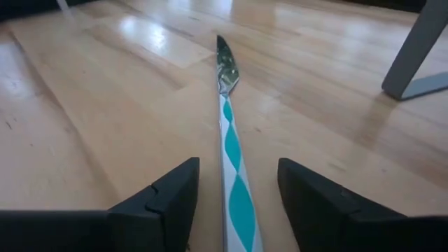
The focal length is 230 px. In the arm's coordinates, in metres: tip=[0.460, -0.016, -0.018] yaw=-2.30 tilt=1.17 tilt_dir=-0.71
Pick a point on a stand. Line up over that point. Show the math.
Stand: pixel (420, 49)
Spot straight below the gripper: (244, 165)
Error right in the picture ≈ 0.102 m
Error up in the picture ≈ 0.054 m
Picture right, in the arm's axes = (cos(yaw), sin(yaw)) = (cos(-2.30), sin(-2.30)) = (-0.666, -0.746)
Picture up, in the arm's axes = (-sin(yaw), cos(yaw)) = (0.746, -0.666)
Move = error right × picture right + error up × picture up = 0.102 × (-0.666, -0.746) + 0.054 × (0.746, -0.666) = (-0.028, -0.112) m
Goal = tip + move = (0.460, -0.016) + (-0.028, -0.112) = (0.432, -0.128) m
Distance to move = √((-0.028)² + (-0.112)²) = 0.115 m
Lined up to begin with (within 0.02 m)? 0.115 ≥ 0.02, so no
